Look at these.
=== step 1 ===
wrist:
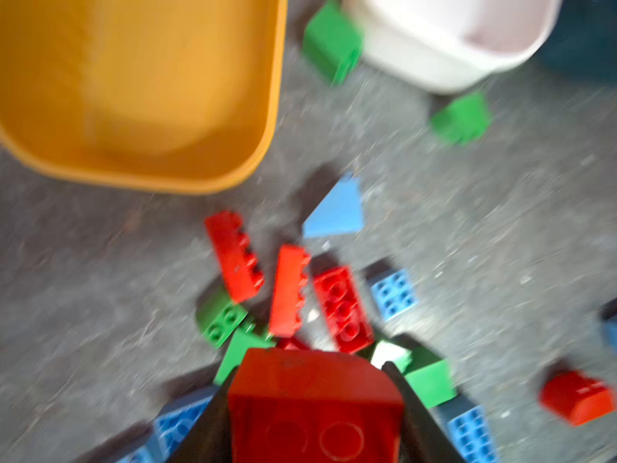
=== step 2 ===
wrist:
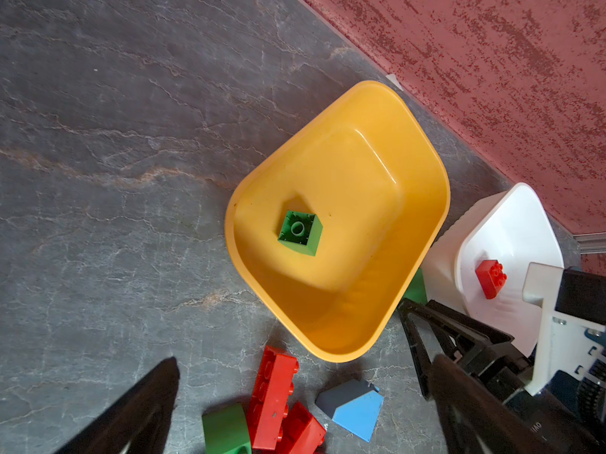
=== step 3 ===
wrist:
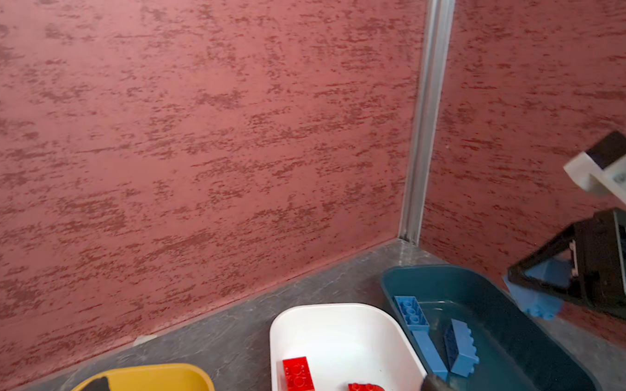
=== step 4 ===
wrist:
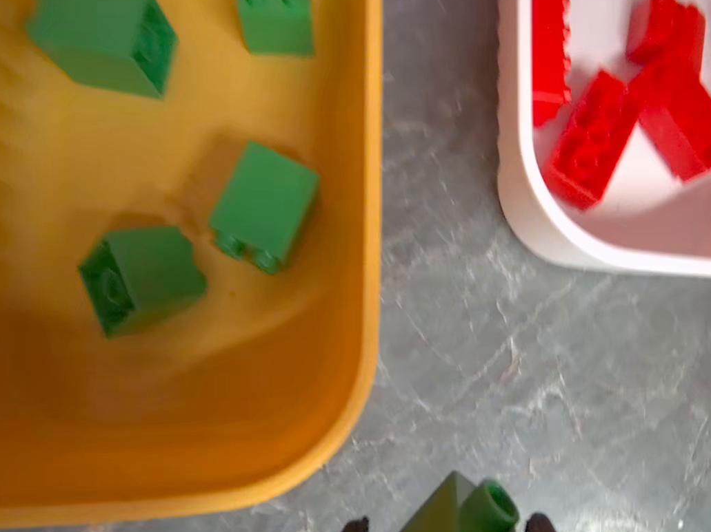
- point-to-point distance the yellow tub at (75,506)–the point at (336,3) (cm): 22.2
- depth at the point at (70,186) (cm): 23.6
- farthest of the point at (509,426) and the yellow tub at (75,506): point at (509,426)
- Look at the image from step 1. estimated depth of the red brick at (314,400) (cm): 6.7
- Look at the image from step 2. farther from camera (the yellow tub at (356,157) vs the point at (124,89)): yellow tub at (356,157)
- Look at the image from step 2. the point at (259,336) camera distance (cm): 24.0
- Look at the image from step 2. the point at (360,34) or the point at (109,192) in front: point at (109,192)
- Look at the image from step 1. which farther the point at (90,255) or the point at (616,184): point at (616,184)
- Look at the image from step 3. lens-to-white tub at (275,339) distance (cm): 38.1
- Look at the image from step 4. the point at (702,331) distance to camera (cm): 23.2
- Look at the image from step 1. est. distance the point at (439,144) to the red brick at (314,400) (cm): 25.3
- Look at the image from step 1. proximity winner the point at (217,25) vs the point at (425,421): point at (425,421)
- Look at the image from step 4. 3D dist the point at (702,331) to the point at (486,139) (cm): 16.1
